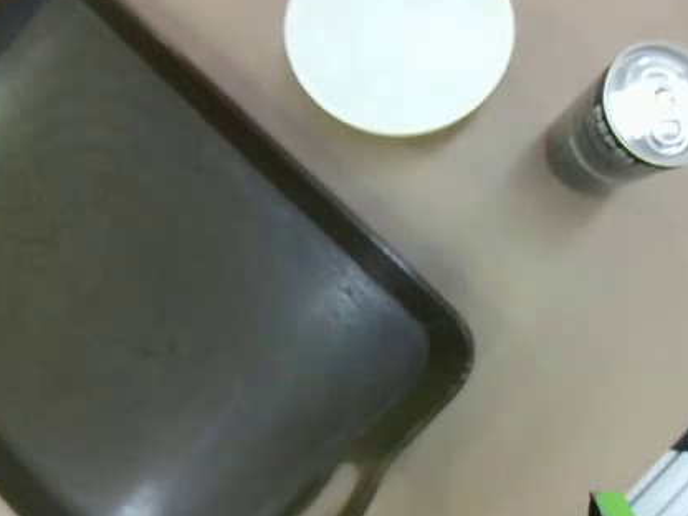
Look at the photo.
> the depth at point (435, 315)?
31cm
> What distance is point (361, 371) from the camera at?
33cm
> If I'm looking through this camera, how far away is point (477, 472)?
32cm
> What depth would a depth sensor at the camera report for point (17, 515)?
32cm
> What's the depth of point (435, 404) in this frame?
30cm
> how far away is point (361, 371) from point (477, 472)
9cm
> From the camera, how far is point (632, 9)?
32cm
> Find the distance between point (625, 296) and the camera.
32cm
